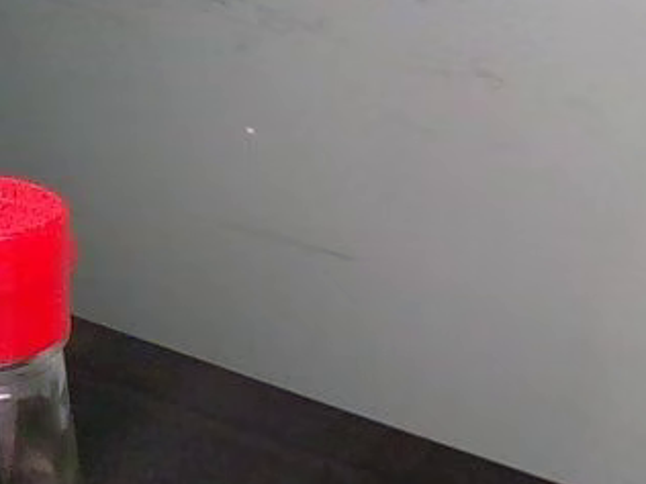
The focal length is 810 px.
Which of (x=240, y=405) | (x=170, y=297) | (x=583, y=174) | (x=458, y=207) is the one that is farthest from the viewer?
(x=170, y=297)

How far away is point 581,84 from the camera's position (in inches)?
23.47

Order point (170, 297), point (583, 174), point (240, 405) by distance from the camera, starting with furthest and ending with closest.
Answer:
1. point (170, 297)
2. point (583, 174)
3. point (240, 405)

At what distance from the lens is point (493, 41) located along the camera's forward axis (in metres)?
0.61

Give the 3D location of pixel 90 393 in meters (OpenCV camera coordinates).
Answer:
(-0.114, 0.075, 0.408)

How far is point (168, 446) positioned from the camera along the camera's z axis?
1.209ft

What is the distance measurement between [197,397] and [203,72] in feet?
1.27

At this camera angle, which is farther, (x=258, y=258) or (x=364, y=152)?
(x=258, y=258)

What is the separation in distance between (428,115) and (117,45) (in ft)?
0.95

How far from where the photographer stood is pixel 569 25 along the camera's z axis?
588 millimetres

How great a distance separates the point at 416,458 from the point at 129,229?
50.2cm

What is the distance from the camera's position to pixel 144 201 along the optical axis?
2.583 ft

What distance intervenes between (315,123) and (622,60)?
25.4 centimetres

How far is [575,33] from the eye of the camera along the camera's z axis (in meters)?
0.59

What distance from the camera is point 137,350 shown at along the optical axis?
0.45 meters

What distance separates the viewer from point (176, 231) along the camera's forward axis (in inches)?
30.85

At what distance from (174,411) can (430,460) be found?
0.13 metres

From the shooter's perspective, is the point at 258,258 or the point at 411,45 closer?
the point at 411,45

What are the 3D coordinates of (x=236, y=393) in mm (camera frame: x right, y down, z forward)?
(-43, 77, 412)

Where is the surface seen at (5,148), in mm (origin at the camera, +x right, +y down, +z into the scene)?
(-306, -89, 832)

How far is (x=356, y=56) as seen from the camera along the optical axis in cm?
66.2

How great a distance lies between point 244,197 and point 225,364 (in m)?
0.18

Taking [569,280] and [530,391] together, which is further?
[530,391]
